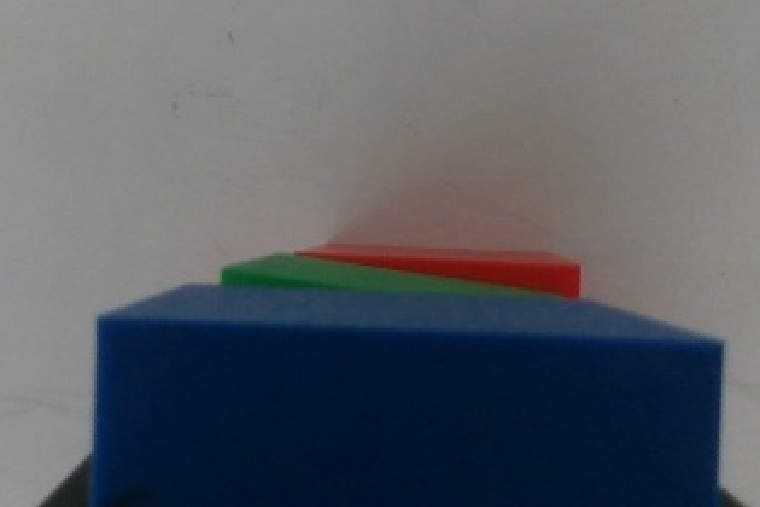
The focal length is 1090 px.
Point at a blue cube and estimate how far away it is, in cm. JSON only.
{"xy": [408, 474], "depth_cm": 9.5}
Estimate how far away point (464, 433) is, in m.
0.096
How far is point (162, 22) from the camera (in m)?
0.241
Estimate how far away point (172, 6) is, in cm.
24.1
